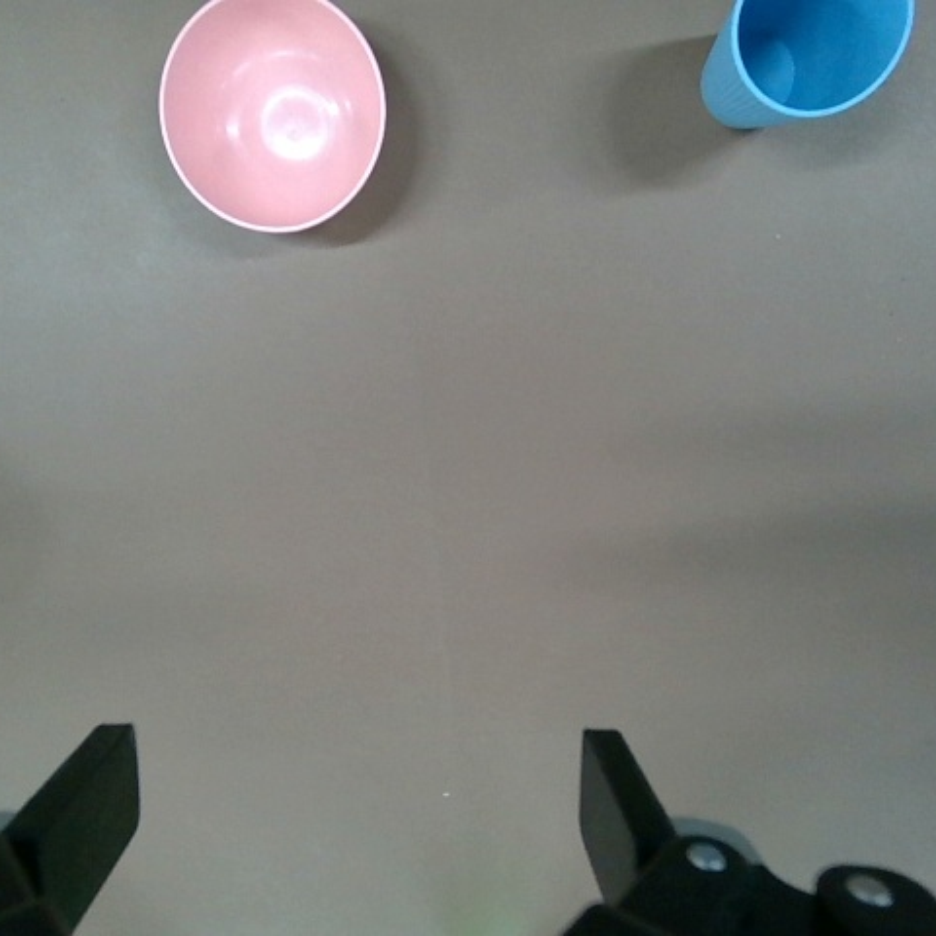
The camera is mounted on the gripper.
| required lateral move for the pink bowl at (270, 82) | left |
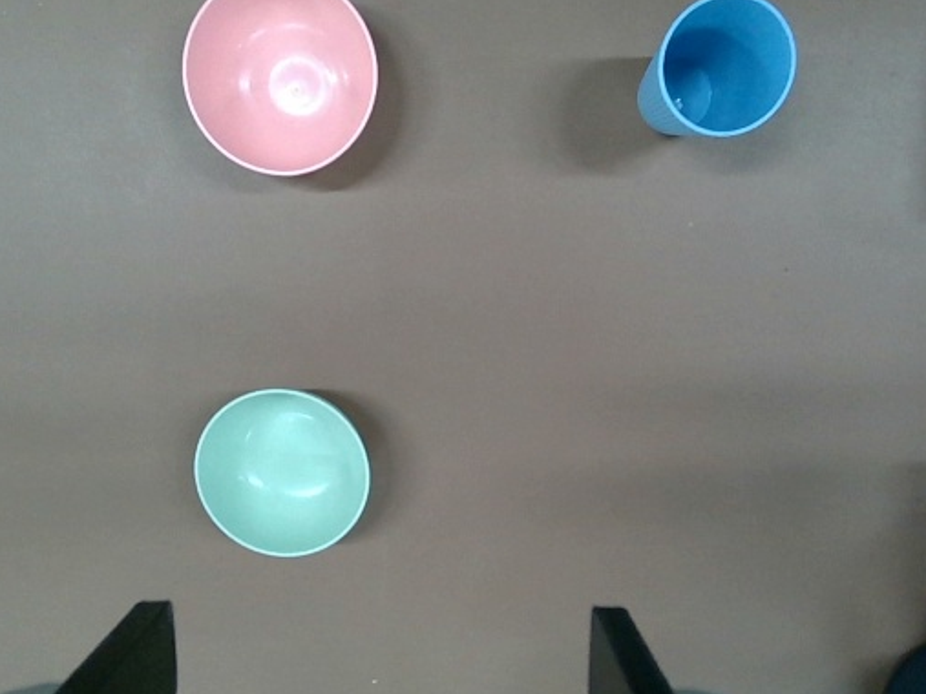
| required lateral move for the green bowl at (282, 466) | left |
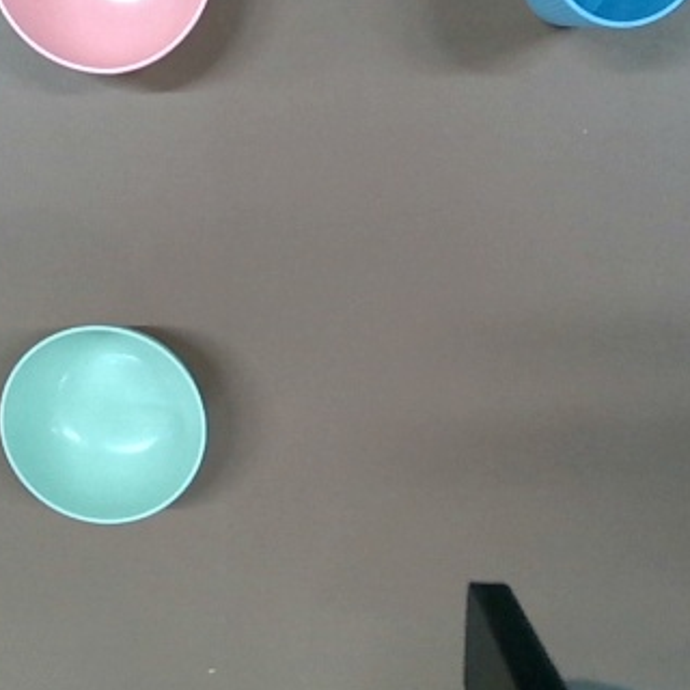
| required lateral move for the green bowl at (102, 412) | left |
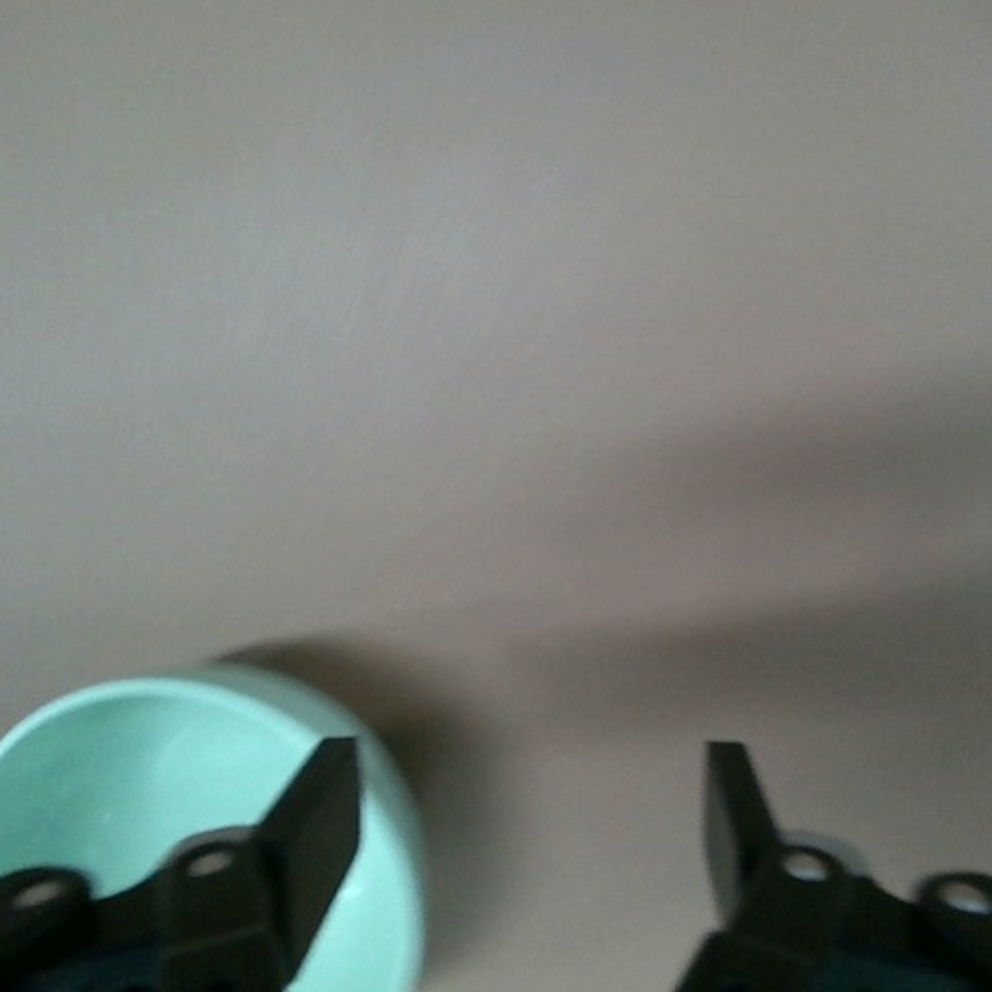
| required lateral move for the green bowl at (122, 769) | left |
